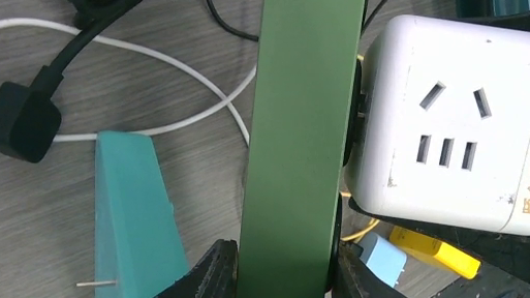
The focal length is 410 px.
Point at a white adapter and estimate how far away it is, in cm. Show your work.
Position in the image: (474, 108)
Endpoints: (455, 225), (484, 26)
Size in pixels = sqrt((484 - 455)^2 + (225 - 26)^2) = 201 px
Physical size ≈ 5.5 cm
Distance = focal length * physical size / size in pixels = 410 * 5.5 / 201 = 11.2 cm
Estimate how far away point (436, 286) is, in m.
0.43
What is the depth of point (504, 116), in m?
0.11
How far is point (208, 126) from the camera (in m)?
0.29
